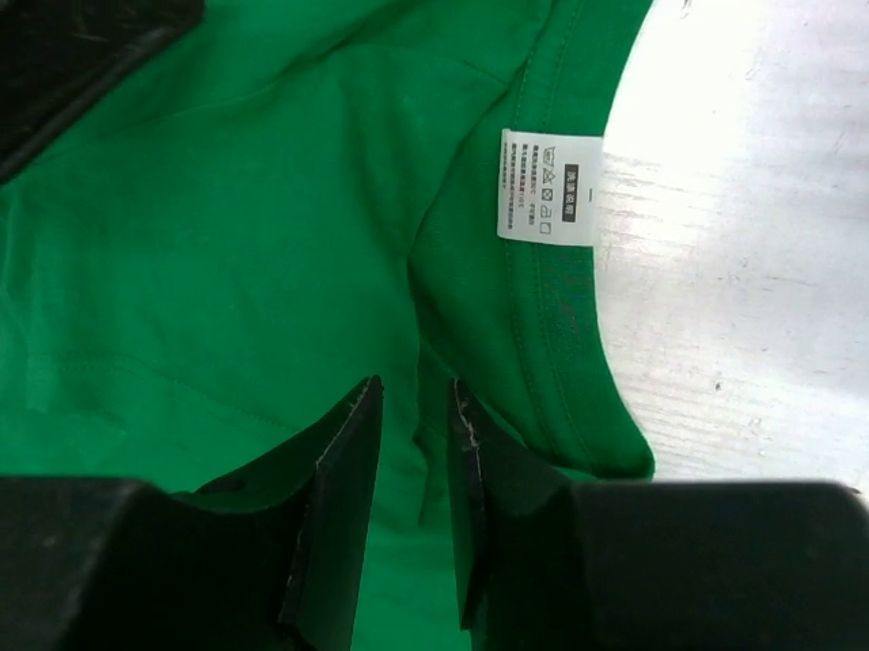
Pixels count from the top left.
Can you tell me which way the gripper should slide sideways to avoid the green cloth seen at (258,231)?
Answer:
Right
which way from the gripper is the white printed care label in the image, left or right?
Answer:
Right
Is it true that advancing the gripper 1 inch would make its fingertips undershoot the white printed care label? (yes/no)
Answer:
Yes
